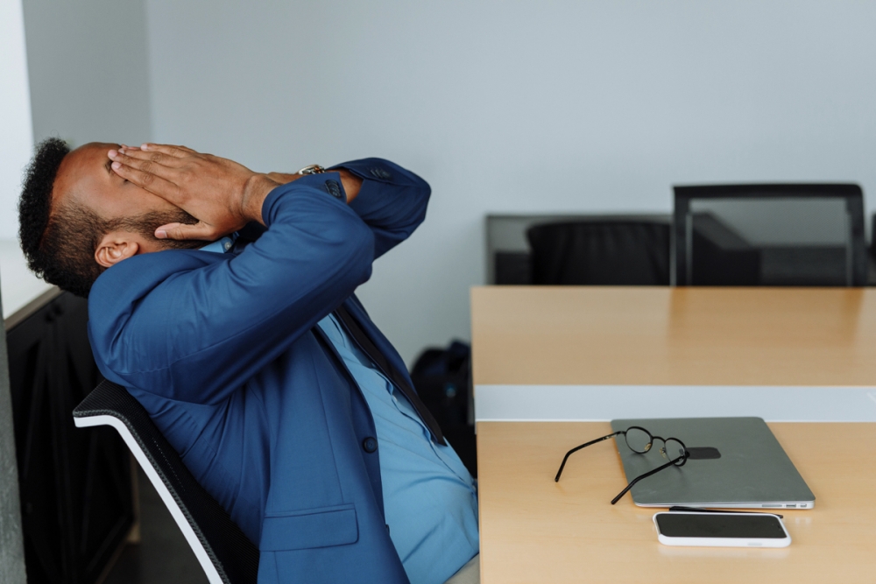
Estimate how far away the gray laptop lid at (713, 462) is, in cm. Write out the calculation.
Edge pixels: (611, 421), (813, 505)
Physical size across the line of sight: about 32.0 cm
Size in pixels = sqrt((813 - 611)^2 + (505 - 421)^2) = 219 px
Focal length: about 760 px
Depth = focal length * physical size / size in pixels = 760 * 32.0 / 219 = 111.1 cm
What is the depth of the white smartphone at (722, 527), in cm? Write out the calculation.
Edge pixels: (656, 529), (787, 531)
Physical size across the line of sight: about 16.5 cm
Size in pixels = sqrt((787 - 656)^2 + (531 - 529)^2) = 131 px
Depth = focal length * physical size / size in pixels = 760 * 16.5 / 131 = 95.7 cm
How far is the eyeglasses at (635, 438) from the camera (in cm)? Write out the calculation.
Edge pixels: (555, 481), (689, 453)
Physical size across the line of sight: about 21.2 cm
Size in pixels = sqrt((689 - 555)^2 + (481 - 453)^2) = 137 px
Depth = focal length * physical size / size in pixels = 760 * 21.2 / 137 = 117.6 cm
